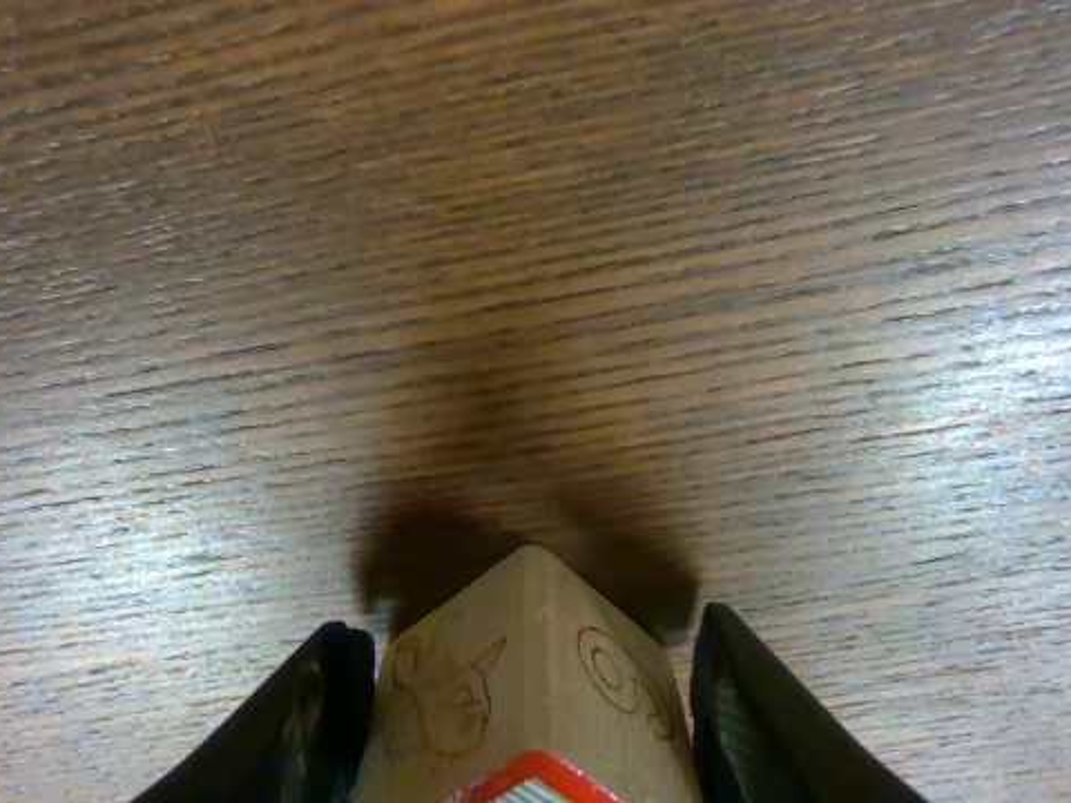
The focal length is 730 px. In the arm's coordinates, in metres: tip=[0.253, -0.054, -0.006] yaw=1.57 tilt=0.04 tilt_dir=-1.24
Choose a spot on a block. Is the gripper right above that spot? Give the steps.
Block: at (529, 699)
Spot straight below the gripper: (502, 625)
Error right in the picture: about 0.004 m
Error up in the picture: about 0.015 m (measured in the arm's xy plane; from this camera angle, the point appears below the landing spot)
Picture right, in the arm's axes = (cos(yaw), sin(yaw)) = (cos(1.57), sin(1.57)) = (0.001, 1.000)
Picture up, in the arm's axes = (-sin(yaw), cos(yaw)) = (-1.000, 0.001)
Move = error right * picture right + error up * picture up = 0.004 * (0.001, 1.000) + 0.015 * (-1.000, 0.001) = (-0.015, 0.004) m
Goal = tip + move = (0.253, -0.054) + (-0.015, 0.004) = (0.238, -0.050) m
Distance to move = sqrt((-0.015)^2 + 0.004^2) = 0.016 m
Lined up (within 0.02 m)? 0.016 < 0.02, so yes
